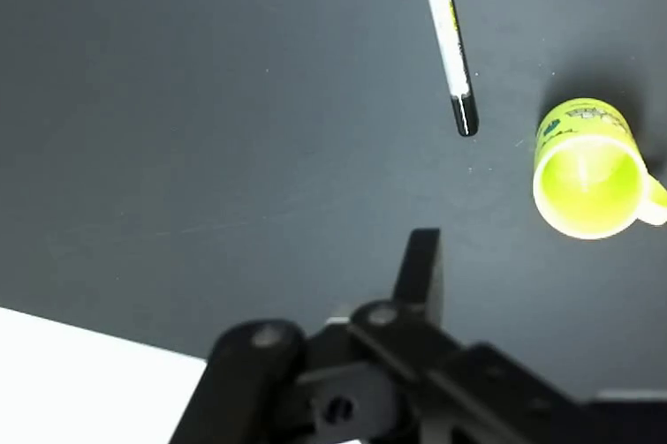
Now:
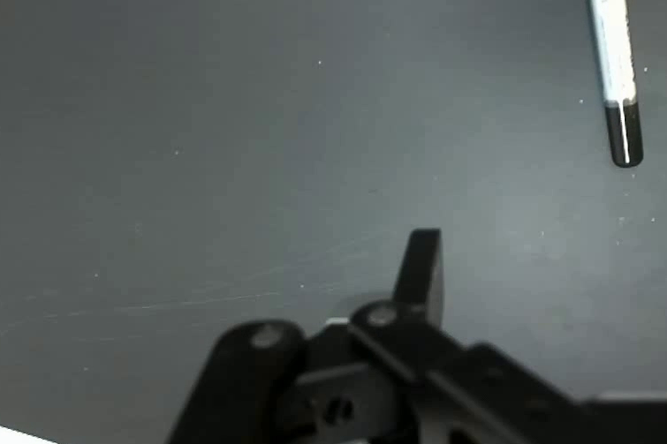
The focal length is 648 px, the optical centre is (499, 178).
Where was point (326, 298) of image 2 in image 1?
[282, 226]
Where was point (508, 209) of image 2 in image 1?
[396, 164]
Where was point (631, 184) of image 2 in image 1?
[472, 147]
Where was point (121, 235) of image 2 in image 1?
[135, 186]
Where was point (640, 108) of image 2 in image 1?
[474, 98]
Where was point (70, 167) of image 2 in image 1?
[98, 140]
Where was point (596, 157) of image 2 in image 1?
[448, 129]
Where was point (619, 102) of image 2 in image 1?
[459, 96]
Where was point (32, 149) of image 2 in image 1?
[71, 129]
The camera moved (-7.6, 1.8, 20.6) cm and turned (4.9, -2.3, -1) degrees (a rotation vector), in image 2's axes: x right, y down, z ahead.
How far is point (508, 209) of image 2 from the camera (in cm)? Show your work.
Match in image 1: (396, 164)
Lens distortion: small
Without the rotation = (396, 164) rotated by (-4.9, 2.3, 1) degrees = (422, 218)
Disparity in x = 422 − 508 = -86 px
Pixels from centre = 422 − 499 = -77 px
Depth = (focal length × move right − pixels from centre × move ahead) / disparity = (648 × (-7.6) − (-77) × 20.6) / (-86) = (-4924.8 − (-1586.2)) / (-86) = -3338.6 / (-86) = 38.8 cm
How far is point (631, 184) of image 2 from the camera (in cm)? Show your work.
Match in image 1: (472, 147)
Lens distortion: small
Without the rotation = (472, 147) rotated by (-4.9, 2.3, 1) degrees = (498, 202)
Disparity in x = 498 − 631 = -133 px
Pixels from centre = 498 − 499 = -1 px
Depth = (focal length × move right − pixels from centre × move ahead) / disparity = (648 × (-7.6) − (-1) × 20.6) / (-133) = (-4924.8 − (-20.6)) / (-133) = -4904.2 / (-133) = 36.9 cm
